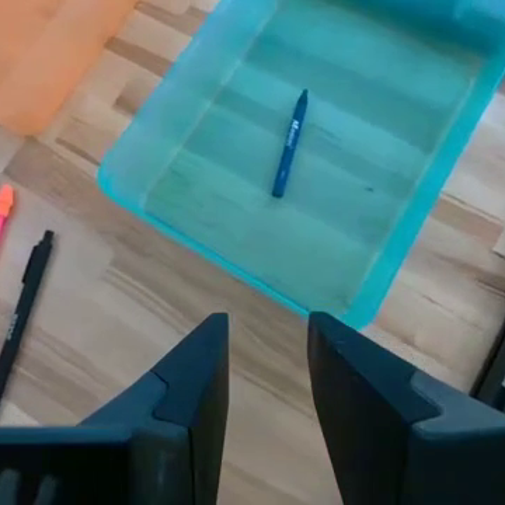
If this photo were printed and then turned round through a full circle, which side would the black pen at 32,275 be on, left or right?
left
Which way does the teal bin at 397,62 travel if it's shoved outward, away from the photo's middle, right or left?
right
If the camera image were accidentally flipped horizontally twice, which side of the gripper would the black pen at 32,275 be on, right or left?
left
